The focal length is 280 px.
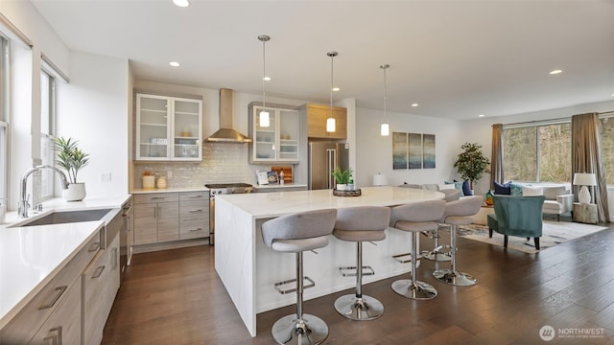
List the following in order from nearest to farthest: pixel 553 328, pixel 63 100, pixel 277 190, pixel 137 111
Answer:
pixel 553 328 < pixel 63 100 < pixel 137 111 < pixel 277 190

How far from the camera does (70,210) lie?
100 inches

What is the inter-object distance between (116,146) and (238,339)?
2910 mm

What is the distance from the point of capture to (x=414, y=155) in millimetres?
7887

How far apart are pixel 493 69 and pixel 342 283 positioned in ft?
12.3

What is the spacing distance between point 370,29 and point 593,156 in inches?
262

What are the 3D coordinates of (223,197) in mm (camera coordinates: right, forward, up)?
(-887, 2975, -269)

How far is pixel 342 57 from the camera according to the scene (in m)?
3.65

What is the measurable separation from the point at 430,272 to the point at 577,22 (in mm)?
2970

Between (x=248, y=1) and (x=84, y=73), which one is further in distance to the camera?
(x=84, y=73)

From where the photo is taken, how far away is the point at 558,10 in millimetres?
2549

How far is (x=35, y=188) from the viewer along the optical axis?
2439mm

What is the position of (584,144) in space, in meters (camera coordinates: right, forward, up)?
(6.21, 6.29, 0.63)

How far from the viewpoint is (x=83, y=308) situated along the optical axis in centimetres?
151

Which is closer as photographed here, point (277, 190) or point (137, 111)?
point (137, 111)

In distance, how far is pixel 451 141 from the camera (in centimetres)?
863

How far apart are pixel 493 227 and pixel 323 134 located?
3289 mm

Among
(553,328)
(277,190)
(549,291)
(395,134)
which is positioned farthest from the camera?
(395,134)

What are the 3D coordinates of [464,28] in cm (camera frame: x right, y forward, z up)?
(161, 288, 148)

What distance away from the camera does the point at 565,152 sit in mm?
6914

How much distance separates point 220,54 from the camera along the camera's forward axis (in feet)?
11.5

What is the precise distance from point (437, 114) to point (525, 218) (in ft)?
14.3

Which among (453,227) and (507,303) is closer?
(507,303)
